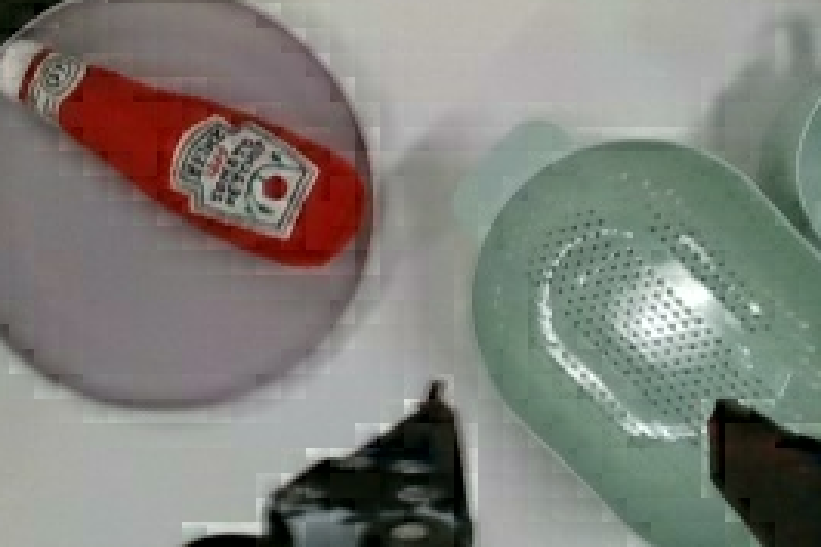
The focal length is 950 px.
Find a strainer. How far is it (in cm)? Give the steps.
Location: (680, 369)
Endpoints: (560, 452), (794, 232)
Span in pixels = sqrt((794 - 560)^2 + (452 - 232)^2) = 321 px
Actual span ≈ 17.6 cm
Distance from the camera = focal length * actual span / span in pixels = 950 * 17.6 / 321 = 52.1 cm
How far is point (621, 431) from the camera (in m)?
0.56
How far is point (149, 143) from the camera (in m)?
0.53
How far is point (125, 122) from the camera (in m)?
0.53
